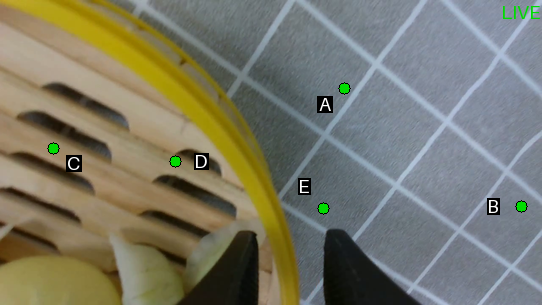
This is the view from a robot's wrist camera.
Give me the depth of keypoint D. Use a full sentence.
Looking through the camera, keypoint D is about 14.8 cm away.
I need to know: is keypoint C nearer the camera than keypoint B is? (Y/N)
Y
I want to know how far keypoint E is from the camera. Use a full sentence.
The distance from the camera to keypoint E is 19.1 cm.
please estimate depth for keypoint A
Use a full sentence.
The distance from the camera to keypoint A is 17.6 cm.
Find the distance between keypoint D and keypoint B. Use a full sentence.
Keypoint D and keypoint B sit about 18.6 cm from each other.
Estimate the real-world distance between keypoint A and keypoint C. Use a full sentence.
The straight-line distance between keypoint A and keypoint C is 12.1 cm.
